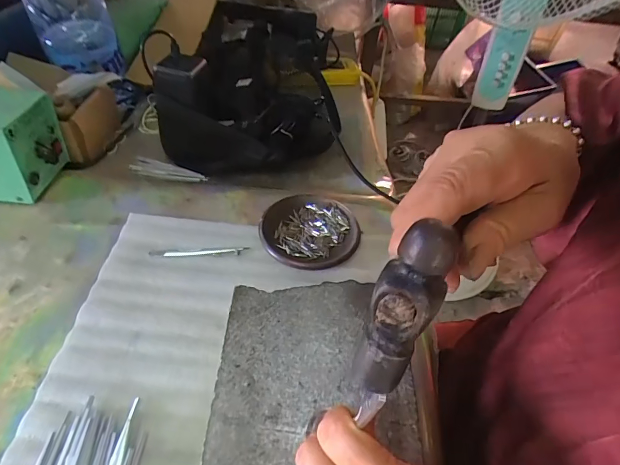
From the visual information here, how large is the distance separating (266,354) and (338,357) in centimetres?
5.7

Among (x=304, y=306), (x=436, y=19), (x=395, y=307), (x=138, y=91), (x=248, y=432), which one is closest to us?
(x=395, y=307)

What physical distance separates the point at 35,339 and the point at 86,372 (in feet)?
0.220

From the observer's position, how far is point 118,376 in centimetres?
34.1

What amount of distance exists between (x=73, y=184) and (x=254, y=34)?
1.220 ft

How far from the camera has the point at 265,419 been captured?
27.9 cm

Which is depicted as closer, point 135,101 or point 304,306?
point 304,306

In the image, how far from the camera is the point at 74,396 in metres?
0.330

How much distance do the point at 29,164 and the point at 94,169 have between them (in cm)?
9.5

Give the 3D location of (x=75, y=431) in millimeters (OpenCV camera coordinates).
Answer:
(-185, 157, 311)

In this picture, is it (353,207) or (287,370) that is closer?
(287,370)

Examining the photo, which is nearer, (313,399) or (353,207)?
(313,399)

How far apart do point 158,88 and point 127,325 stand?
0.311m

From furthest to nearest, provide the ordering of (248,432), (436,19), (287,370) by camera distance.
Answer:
(436,19), (287,370), (248,432)

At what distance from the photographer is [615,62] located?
2.054 meters

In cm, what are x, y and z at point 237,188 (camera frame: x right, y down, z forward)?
(-9.7, -5.9, 52.8)

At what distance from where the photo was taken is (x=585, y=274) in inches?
10.52

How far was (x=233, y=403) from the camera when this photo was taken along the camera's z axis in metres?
0.284

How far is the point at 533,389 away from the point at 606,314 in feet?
0.204

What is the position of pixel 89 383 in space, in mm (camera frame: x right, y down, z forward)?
(-188, 129, 337)

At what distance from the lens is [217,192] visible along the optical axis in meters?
0.514

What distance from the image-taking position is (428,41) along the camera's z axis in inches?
61.44

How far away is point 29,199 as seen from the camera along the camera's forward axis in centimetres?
47.1
